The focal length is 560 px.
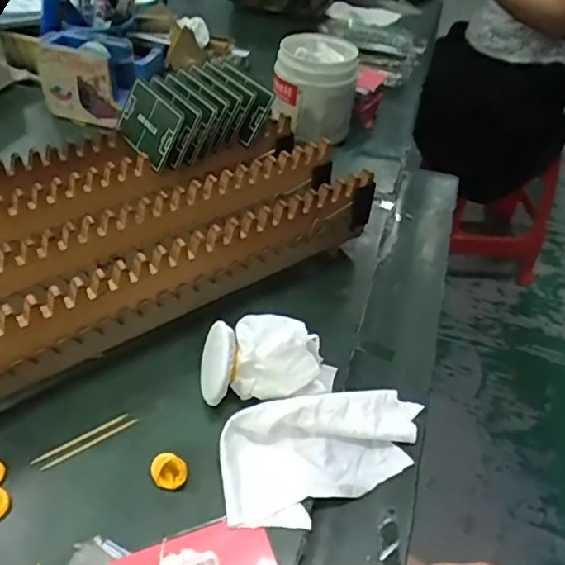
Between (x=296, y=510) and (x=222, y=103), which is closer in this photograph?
(x=296, y=510)

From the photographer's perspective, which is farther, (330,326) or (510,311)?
(510,311)

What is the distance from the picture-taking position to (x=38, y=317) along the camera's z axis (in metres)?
0.33

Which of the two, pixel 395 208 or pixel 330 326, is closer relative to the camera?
pixel 330 326

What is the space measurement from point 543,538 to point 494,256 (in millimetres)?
725

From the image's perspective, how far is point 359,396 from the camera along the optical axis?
38.1 cm

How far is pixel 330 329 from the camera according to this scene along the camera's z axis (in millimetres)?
437

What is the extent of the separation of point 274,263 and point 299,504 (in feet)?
0.60

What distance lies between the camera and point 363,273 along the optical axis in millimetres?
488

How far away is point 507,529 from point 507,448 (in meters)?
0.18

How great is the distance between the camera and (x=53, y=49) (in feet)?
1.91

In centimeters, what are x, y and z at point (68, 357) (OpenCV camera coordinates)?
(-13.8, 4.8, 36.0)

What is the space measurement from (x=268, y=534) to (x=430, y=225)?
1.165 feet

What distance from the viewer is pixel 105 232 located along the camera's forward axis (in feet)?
1.30

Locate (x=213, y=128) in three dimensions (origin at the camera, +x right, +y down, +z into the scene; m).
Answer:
(-0.057, -0.128, 0.461)

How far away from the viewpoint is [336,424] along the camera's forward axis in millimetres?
361

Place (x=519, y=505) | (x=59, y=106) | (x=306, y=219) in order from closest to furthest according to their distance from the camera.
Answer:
(x=306, y=219) → (x=59, y=106) → (x=519, y=505)

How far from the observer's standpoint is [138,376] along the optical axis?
0.39 metres

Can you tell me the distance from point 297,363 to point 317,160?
19.7 centimetres

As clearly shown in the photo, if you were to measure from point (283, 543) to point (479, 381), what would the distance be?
3.701 ft

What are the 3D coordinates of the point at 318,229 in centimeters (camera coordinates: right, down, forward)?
(2.9, -4.3, 44.6)

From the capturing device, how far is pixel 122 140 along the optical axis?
47.4 cm

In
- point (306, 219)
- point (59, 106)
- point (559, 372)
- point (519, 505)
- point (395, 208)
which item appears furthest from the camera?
point (559, 372)
